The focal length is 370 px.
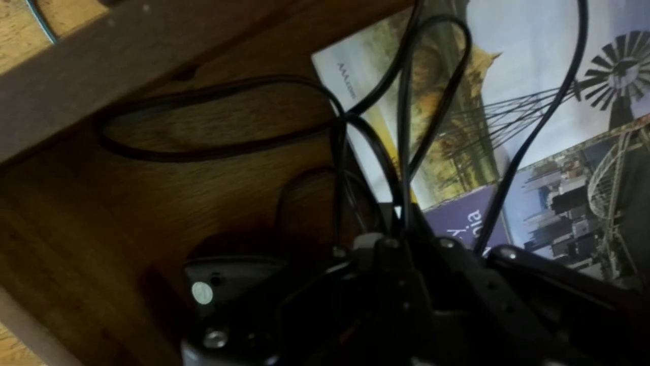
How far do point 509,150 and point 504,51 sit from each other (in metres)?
0.049

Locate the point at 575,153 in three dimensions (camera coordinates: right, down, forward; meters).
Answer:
(0.127, -0.016, 0.191)

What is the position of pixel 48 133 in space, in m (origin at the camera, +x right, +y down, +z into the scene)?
(-0.083, -0.015, 0.111)

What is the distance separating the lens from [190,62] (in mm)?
108

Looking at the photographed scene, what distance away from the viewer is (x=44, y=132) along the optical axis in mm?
110

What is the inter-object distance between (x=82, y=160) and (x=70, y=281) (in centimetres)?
6.2

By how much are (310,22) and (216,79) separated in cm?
5.1

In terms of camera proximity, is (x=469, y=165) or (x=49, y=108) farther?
(x=469, y=165)

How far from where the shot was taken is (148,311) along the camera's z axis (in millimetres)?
191

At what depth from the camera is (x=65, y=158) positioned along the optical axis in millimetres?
184

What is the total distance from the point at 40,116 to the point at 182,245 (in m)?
0.114

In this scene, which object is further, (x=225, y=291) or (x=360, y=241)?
(x=225, y=291)

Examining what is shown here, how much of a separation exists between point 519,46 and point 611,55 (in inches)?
1.81

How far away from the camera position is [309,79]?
0.575ft

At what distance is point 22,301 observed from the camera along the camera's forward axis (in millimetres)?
134

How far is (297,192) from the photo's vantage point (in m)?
0.201

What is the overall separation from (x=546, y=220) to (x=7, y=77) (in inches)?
9.40

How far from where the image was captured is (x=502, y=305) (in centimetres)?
9.0

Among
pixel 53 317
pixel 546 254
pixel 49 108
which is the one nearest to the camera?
pixel 49 108

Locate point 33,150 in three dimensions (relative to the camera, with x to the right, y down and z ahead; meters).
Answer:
(-0.099, -0.011, 0.125)

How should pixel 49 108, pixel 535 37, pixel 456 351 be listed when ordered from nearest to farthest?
pixel 456 351, pixel 49 108, pixel 535 37

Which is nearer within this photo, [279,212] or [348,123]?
[348,123]

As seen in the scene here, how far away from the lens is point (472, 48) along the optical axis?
16.9 centimetres
